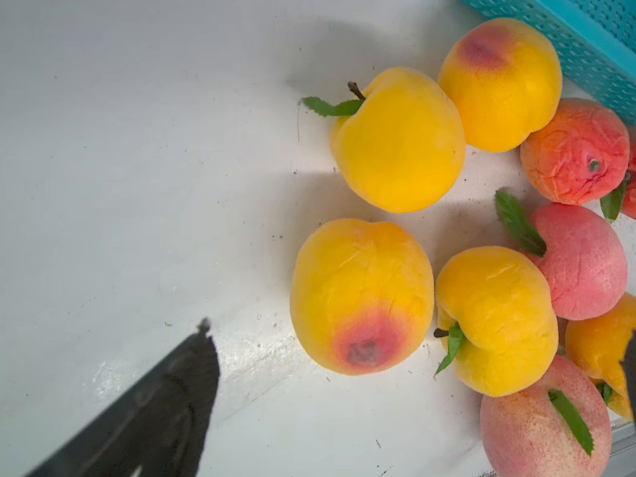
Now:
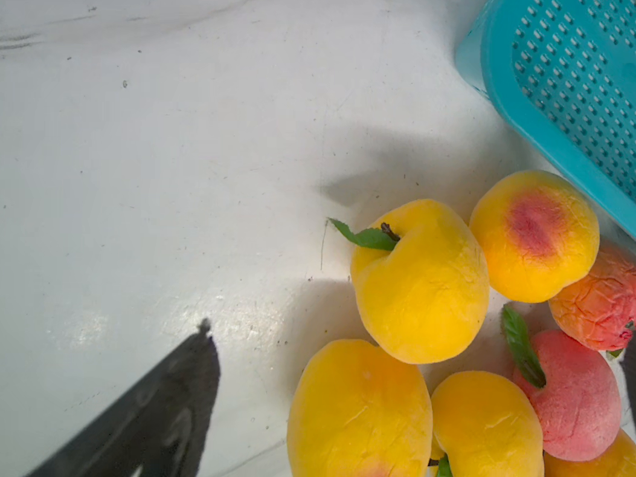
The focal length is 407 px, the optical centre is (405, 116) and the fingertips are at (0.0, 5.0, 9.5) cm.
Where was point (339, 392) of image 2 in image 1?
[331, 245]
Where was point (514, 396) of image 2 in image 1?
[515, 256]
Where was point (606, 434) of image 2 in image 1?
[613, 278]
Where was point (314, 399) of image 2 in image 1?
[308, 255]
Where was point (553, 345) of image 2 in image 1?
[548, 213]
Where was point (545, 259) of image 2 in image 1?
[503, 73]
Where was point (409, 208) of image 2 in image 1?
[377, 78]
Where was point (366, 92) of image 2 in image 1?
out of view
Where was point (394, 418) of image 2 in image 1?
[388, 259]
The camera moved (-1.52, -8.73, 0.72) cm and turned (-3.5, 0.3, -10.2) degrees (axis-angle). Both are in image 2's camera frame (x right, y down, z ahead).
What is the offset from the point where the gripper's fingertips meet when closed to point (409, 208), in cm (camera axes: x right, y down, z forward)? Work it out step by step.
Match in image 1: (377, 78)
Lens distortion: small
Corrected for the turn = (377, 78) rotated by (3.5, -0.3, 10.2) degrees = (384, 48)
Disparity in y = 48 − 208 = -160 px
Pixels from centre = 48 − 116 = -68 px
Depth = (focal length × move down − pixels from centre × move ahead) / disparity = (407 × (-8.73) − (-68) × 0.72) / (-160) = (-3553.11 − (-48.96)) / (-160) = -3504.15 / (-160) = 21.9 cm
Right of the camera ≈ 0.2 cm
Down from the camera ≈ 4.6 cm
From the fingertips = (right, down, depth) − fingertips = (0.2, 4.6, 21.9) − (0.0, 5.0, 9.5) = (0.2, -0.4, 12.4) cm
Would the fingertips close on that exact spot? no
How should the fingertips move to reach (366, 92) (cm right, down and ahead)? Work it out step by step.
Match in image 1: out of view, so can't triangulate
Depth by eye ≈ 25.0 cm
Right of the camera ≈ -2.4 cm
Down from the camera ≈ -1.3 cm
From the fingertips = (right, down, depth) − fingertips = (-2.4, -1.3, 25.0) − (0.0, 5.0, 9.5) = (-2.4, -6.3, 15.5) cm
Would the fingertips close on that exact spot? no
